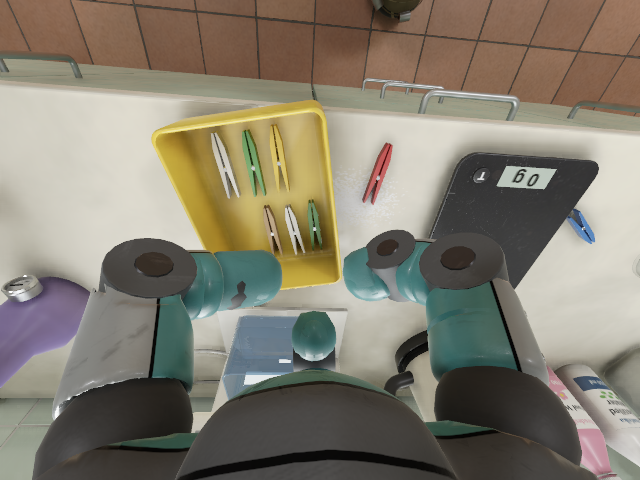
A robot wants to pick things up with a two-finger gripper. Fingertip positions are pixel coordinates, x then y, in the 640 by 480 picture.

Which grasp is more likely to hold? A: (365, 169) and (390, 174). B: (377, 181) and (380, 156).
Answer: A

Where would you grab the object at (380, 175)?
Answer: [[362, 171], [391, 177]]

